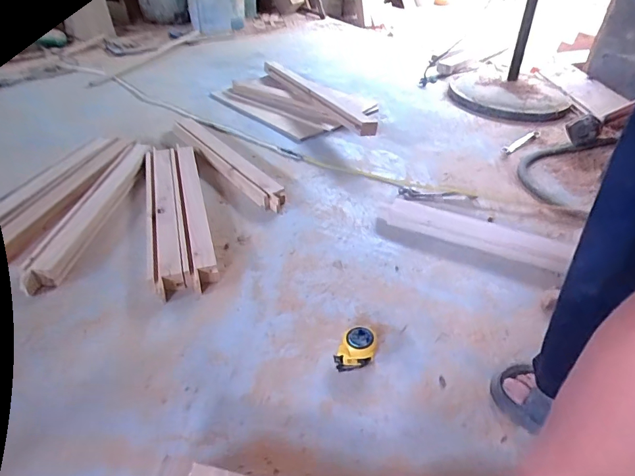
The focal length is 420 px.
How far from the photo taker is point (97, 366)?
2.024 feet

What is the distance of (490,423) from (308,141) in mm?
868

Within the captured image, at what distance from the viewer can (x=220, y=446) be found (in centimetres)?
53.6

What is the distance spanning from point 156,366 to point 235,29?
1842mm

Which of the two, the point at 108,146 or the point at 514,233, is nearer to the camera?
the point at 514,233

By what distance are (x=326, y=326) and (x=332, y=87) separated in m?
1.041

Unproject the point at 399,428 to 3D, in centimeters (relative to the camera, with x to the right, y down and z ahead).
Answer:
(11.1, 26.0, 57.3)

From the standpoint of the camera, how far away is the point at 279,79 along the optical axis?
1.484 metres

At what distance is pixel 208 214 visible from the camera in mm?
898

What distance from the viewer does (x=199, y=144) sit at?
1109mm

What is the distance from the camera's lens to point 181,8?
217.4 centimetres

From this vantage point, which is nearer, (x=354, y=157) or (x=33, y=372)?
(x=33, y=372)

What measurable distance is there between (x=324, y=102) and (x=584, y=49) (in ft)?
5.142

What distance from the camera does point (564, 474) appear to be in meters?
0.318

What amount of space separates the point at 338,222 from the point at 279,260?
0.591 ft

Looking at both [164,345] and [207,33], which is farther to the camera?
[207,33]

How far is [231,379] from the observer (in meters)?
0.615

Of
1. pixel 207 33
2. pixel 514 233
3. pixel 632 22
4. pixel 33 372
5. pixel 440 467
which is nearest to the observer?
pixel 440 467

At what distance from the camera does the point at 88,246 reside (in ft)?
2.621

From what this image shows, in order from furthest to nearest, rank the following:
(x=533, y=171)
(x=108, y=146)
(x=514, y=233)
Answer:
(x=533, y=171), (x=108, y=146), (x=514, y=233)

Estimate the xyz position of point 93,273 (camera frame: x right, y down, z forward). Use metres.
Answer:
(-0.404, 0.064, 0.756)

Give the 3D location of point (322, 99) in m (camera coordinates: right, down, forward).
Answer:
(0.014, -0.431, 1.306)

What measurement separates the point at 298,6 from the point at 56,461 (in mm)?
2367
